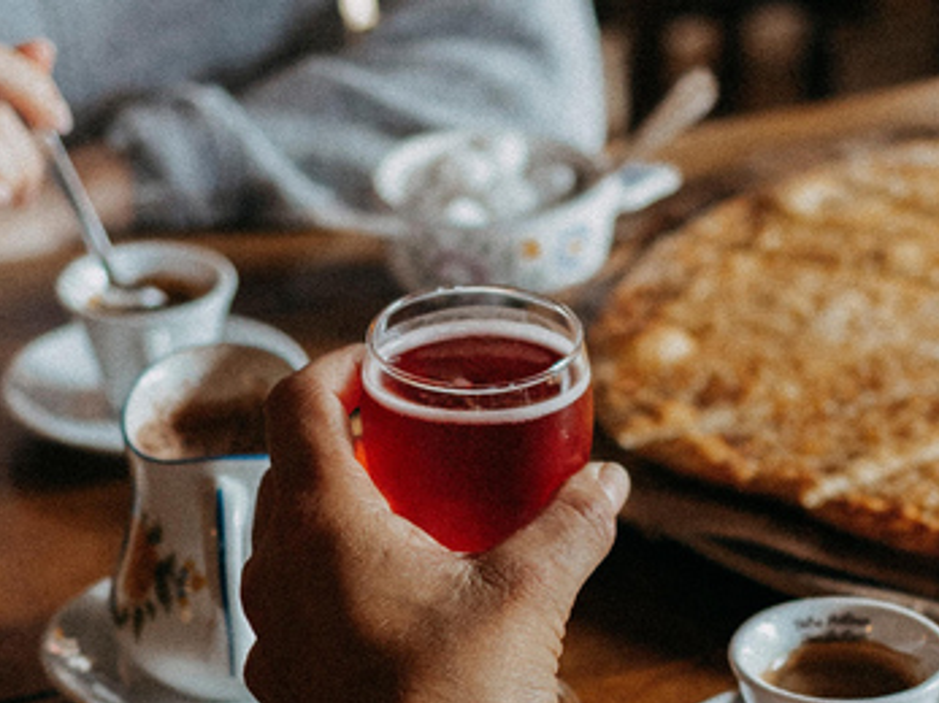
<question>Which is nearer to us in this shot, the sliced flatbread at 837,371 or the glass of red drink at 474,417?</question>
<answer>The glass of red drink</answer>
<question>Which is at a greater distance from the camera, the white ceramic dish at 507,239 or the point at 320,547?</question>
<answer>The white ceramic dish at 507,239</answer>
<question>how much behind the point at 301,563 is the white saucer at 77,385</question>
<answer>277 mm</answer>
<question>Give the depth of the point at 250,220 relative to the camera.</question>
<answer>990 mm</answer>
